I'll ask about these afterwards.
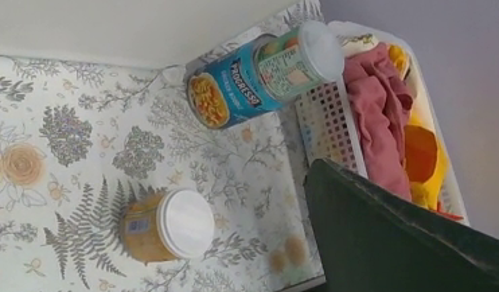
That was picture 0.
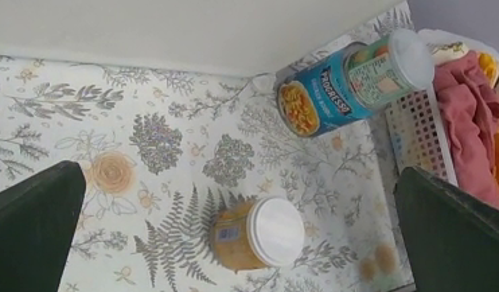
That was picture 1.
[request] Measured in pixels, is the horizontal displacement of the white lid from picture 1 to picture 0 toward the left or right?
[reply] left
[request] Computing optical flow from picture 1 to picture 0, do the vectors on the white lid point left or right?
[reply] left
